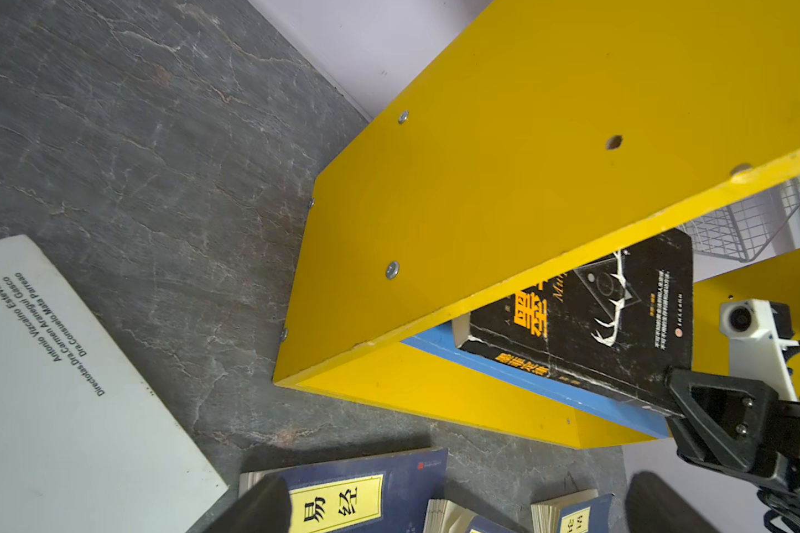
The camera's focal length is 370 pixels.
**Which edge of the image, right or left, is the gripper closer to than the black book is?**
Left.

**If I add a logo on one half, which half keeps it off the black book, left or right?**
Left.

